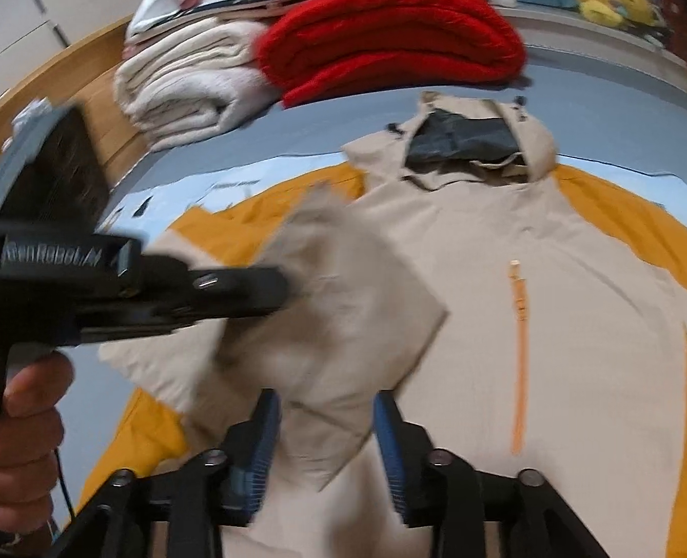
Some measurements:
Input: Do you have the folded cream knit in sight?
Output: Yes.
